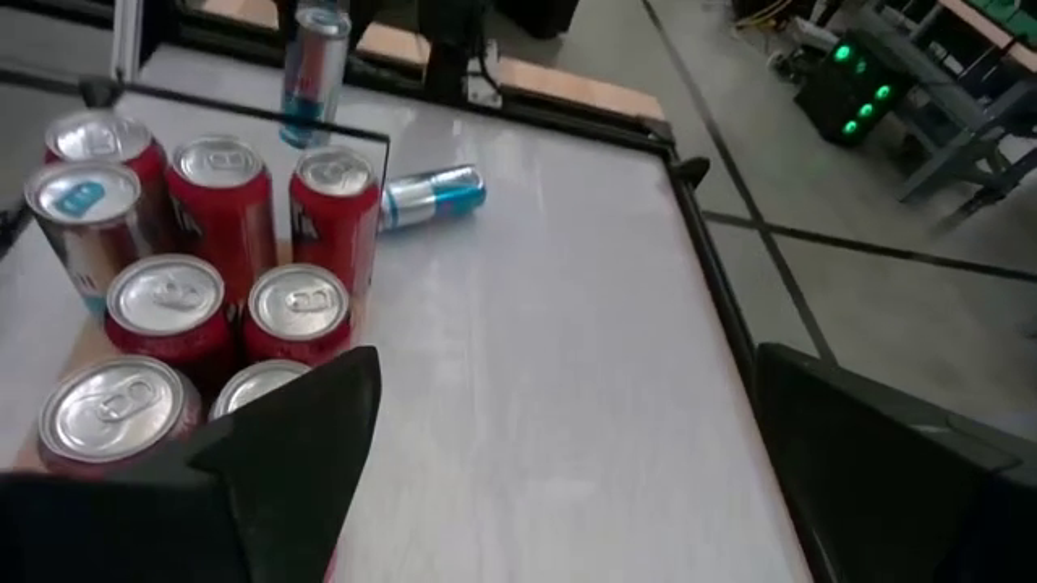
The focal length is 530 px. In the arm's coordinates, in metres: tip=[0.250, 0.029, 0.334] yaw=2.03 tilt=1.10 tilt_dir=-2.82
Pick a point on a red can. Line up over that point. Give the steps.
Red can: pixel (332, 188)
Spot straight below the gripper: below the image
Gap right in the image ≈ -0.099 m
Gap up in the image ≈ 0.237 m
Image right, in the arm's axes = (cos(yaw), sin(yaw)) = (cos(2.03), sin(2.03)) = (-0.443, 0.896)
Image up, in the arm's axes = (-sin(yaw), cos(yaw)) = (-0.896, -0.443)
Move = gap right * image right + gap up * image up = -0.099 * (-0.443, 0.896) + 0.237 * (-0.896, -0.443) = (-0.168, -0.194) m
Goal = tip + move = (0.250, 0.029) + (-0.168, -0.194) = (0.082, -0.165) m
Distance to move = sqrt((-0.168)^2 + (-0.194)^2) = 0.257 m
Lined up already (within 0.02 m)? 0.257 >= 0.02, so no
